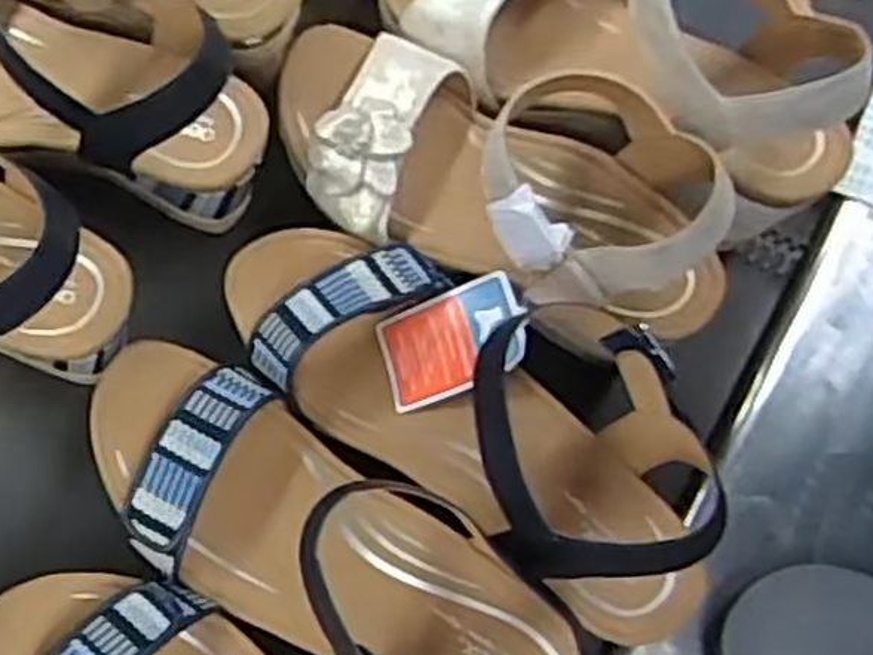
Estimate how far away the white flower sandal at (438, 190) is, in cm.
45.6
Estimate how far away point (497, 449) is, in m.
0.401
